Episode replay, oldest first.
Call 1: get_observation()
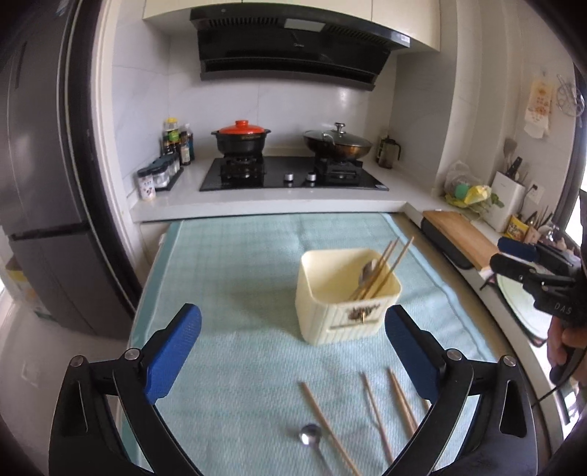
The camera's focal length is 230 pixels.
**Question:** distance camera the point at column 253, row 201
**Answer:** 71.5 cm.

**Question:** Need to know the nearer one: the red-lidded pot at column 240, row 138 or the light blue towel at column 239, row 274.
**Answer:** The light blue towel.

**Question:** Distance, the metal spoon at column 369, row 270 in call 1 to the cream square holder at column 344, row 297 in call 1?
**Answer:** 8.9 cm.

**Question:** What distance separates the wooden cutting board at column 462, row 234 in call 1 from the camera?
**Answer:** 61.4 cm.

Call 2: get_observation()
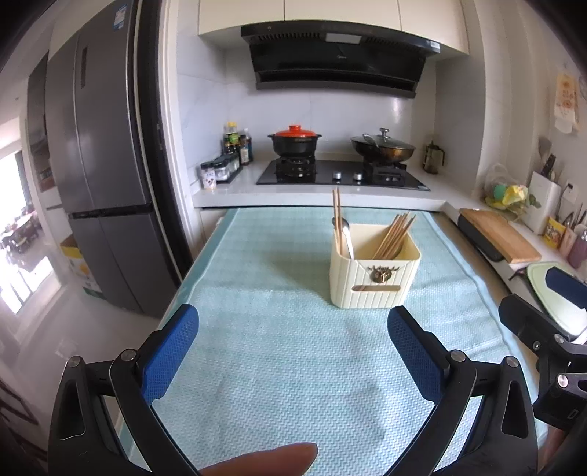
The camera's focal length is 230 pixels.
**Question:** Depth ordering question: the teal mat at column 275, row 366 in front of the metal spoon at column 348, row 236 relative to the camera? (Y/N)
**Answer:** Y.

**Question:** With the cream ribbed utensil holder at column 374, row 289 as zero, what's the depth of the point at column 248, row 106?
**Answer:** 73.8 cm.

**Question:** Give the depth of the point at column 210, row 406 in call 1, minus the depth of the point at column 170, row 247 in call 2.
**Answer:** -63.4 cm.

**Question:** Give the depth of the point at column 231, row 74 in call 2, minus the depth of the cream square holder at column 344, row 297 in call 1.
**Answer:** 55.1 cm.

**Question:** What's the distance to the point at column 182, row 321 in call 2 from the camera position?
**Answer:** 9.3 cm.

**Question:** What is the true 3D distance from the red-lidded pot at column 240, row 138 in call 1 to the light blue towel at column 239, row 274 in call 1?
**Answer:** 56.3 cm.

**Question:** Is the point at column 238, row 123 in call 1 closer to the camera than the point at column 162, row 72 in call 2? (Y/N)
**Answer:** N.

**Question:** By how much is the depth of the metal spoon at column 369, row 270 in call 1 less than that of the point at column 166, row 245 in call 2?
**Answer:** 48.1 cm.

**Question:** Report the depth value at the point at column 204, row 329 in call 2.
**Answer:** 40.3 cm.

